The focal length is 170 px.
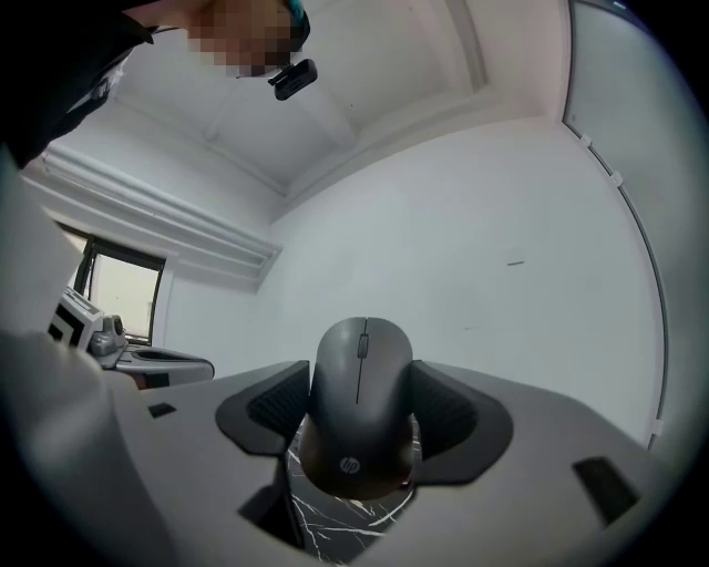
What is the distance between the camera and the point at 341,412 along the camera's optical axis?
0.255 ft

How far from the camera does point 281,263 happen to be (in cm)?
156.8

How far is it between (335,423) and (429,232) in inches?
38.02

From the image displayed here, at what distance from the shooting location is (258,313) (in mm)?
1645

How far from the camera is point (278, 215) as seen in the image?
6.795 feet

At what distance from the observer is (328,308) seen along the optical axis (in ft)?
3.738

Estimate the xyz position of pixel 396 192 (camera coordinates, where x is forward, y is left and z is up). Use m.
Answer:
(1.035, -0.264, 0.610)

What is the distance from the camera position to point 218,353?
51.19 inches

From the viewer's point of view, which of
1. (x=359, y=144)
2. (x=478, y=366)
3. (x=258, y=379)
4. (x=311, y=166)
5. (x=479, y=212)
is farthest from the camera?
(x=311, y=166)

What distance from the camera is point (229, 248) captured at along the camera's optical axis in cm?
150.1

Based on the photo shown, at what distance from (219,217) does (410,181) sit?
153.3 centimetres

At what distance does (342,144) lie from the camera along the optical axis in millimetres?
1622

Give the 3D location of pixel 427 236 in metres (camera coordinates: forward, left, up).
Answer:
(0.872, -0.389, 0.256)

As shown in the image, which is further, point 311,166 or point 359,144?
point 311,166

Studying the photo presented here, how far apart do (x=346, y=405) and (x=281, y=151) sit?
260.2 centimetres

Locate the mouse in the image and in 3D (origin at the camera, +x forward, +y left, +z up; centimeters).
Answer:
[360, 400], at (8.0, -0.2, -6.4)

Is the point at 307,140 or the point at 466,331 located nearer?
the point at 466,331

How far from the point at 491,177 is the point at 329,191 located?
4.134 ft
